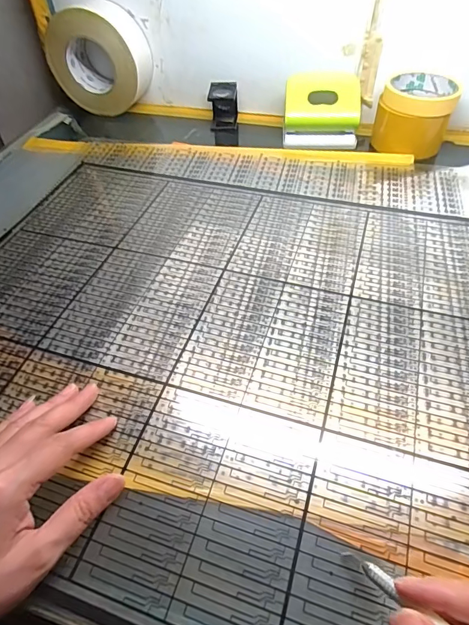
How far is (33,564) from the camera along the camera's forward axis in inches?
9.06

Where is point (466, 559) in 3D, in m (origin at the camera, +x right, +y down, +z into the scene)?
(0.133, 0.142, 0.241)

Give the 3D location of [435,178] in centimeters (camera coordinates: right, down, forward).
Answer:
(24.5, -16.4, 50.7)

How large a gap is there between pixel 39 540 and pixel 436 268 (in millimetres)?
387

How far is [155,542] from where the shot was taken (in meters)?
0.255

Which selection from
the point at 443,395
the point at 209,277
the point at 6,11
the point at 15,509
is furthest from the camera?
the point at 6,11

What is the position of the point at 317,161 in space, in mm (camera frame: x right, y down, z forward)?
(109, -198, 544)

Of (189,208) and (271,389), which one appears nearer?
(271,389)

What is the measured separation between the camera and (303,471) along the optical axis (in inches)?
10.88

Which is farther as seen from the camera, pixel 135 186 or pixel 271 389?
pixel 135 186

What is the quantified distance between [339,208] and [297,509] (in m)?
0.332

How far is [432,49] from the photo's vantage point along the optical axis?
0.541 metres

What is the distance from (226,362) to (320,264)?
0.483 feet

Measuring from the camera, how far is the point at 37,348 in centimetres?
35.6

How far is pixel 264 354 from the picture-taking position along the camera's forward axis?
0.341 m

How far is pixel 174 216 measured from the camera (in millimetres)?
474

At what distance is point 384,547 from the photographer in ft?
0.809

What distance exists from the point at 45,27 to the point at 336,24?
1.401 ft

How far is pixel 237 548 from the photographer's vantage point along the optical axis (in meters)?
0.251

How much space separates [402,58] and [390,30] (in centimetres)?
4.0

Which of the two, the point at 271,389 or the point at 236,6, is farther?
the point at 236,6

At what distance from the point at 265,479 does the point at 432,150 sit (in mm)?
489

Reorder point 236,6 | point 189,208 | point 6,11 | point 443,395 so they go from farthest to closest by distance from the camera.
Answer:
1. point 6,11
2. point 236,6
3. point 189,208
4. point 443,395
